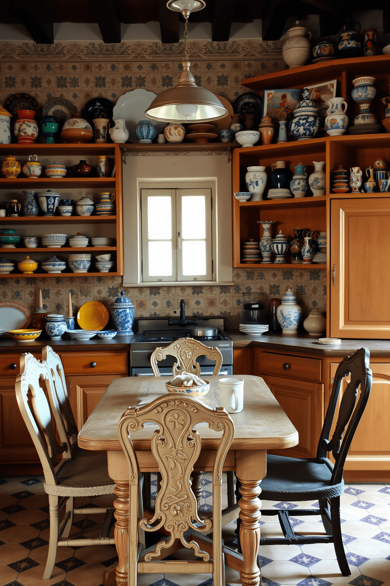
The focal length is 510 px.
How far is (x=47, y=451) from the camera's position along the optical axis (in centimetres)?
222

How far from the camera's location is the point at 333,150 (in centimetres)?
338

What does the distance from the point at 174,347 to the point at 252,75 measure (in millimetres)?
2315

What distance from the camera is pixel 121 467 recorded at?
5.99 ft

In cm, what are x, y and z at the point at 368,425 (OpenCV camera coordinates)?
(107, 82, 314)

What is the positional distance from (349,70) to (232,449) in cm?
281

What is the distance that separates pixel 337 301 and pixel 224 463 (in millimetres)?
1803

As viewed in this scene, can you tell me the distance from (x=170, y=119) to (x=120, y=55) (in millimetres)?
2004

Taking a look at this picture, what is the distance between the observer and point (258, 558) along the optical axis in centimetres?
237

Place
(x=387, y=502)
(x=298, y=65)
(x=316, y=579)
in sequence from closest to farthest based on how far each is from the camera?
(x=316, y=579), (x=387, y=502), (x=298, y=65)

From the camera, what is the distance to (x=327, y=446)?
2357mm

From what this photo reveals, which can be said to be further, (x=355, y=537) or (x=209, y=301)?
(x=209, y=301)

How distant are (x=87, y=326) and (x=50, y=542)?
77.0 inches

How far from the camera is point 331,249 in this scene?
3342mm

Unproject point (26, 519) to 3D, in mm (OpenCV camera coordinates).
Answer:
(-933, 1250, 2805)

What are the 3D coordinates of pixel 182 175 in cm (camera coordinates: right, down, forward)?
(-10, -92, 396)

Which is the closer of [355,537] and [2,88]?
[355,537]

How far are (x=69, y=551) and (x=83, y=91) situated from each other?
3.22 meters

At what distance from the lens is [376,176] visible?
10.9 ft

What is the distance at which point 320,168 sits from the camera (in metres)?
3.50

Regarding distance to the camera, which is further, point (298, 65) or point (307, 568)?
point (298, 65)

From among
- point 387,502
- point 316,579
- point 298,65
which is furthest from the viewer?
point 298,65

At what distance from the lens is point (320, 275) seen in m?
3.86
